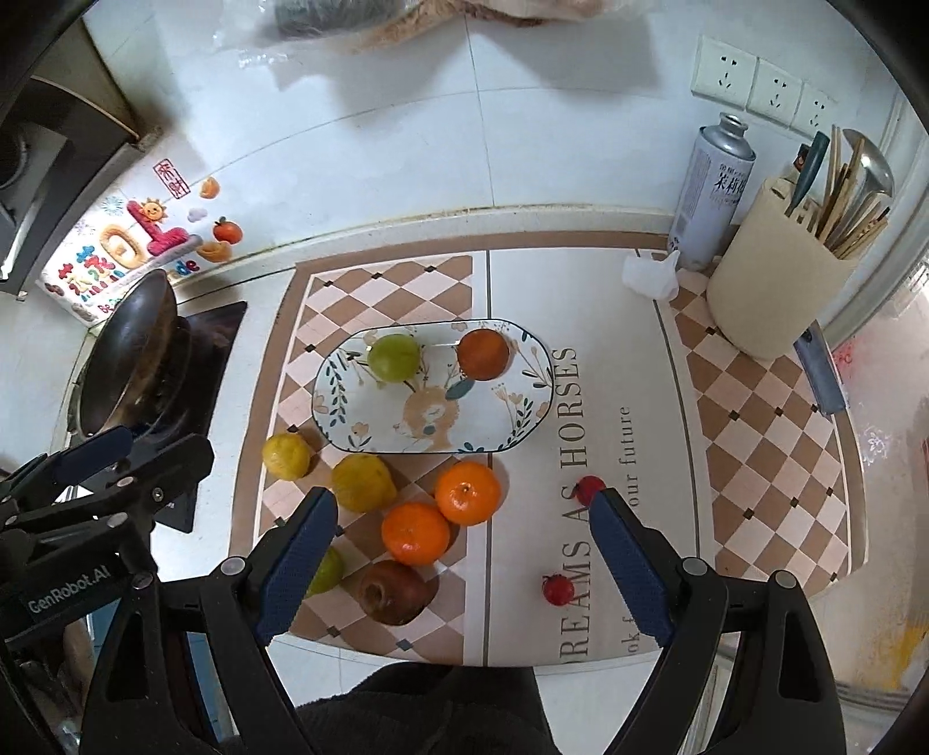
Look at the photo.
grip width for the brownish fruit at (x=482, y=349): 5.3 cm
front-most of the floral plate at (x=436, y=412), the orange at (x=414, y=531): the orange
the brownish fruit at (x=482, y=349) distance from lens: 36.5 cm
estimated depth of the small red fruit at (x=556, y=588): 29.1 cm
